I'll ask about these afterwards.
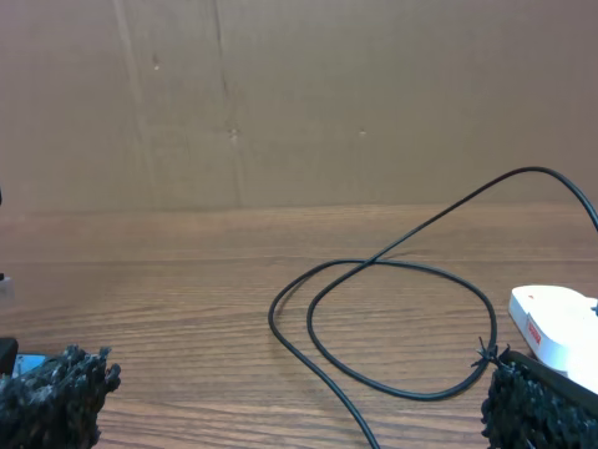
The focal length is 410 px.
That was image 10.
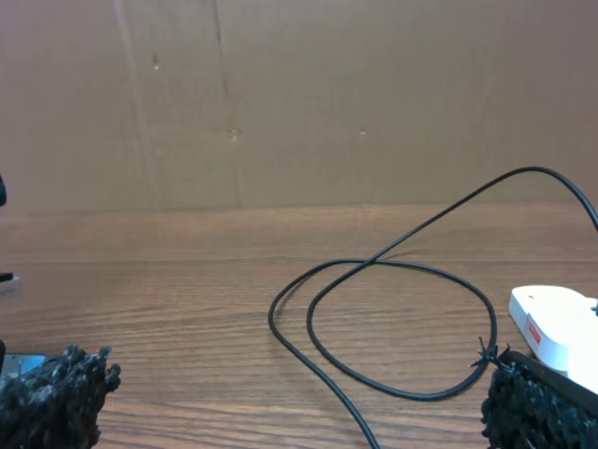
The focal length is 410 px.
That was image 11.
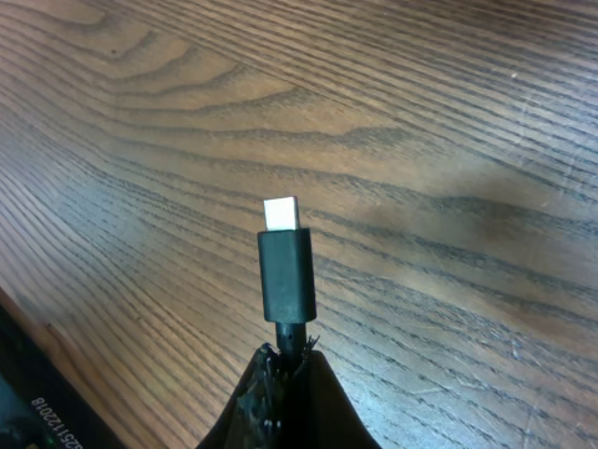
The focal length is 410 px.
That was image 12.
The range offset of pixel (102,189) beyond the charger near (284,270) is 13 centimetres.
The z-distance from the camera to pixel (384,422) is 15 centimetres.
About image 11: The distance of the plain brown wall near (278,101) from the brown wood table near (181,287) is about 29 centimetres.
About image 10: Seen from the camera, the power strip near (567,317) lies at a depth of 32 centimetres.
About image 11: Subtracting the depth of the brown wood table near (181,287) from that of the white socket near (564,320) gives -15 centimetres.
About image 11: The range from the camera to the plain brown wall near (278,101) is 58 centimetres.
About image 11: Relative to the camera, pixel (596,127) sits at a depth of 55 centimetres.
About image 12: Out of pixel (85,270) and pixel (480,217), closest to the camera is pixel (480,217).
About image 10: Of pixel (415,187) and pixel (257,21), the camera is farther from pixel (415,187).
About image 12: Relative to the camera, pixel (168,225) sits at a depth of 20 centimetres.
